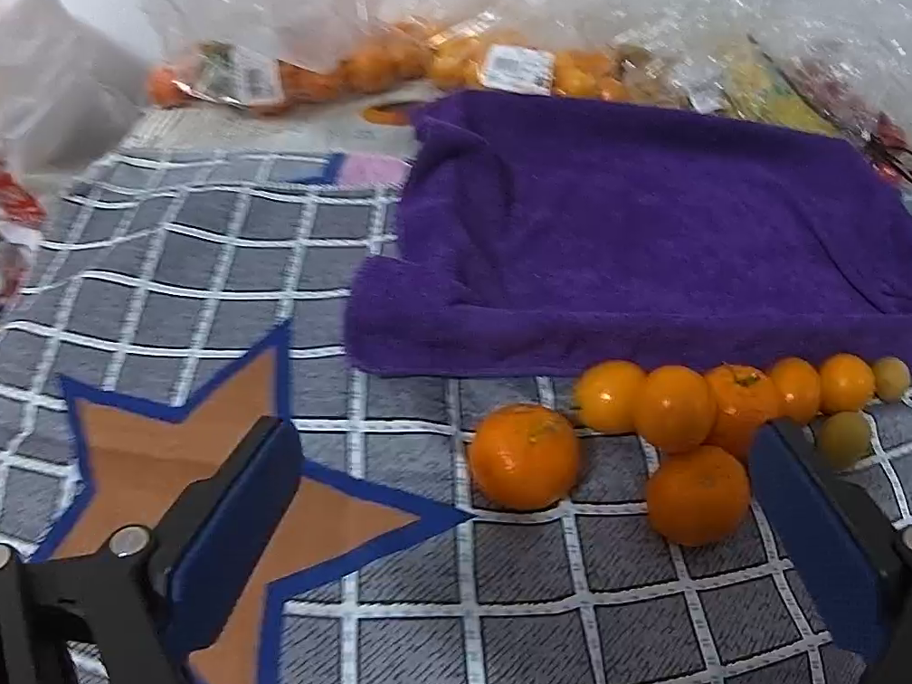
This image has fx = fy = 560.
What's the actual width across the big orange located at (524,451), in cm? 4.1 centimeters
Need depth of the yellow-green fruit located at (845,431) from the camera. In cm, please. 22.2 centimeters
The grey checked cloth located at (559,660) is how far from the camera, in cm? 15.5 centimeters
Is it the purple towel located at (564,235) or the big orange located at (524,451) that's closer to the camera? The big orange
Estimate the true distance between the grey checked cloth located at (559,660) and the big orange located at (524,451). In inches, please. 3.1 inches
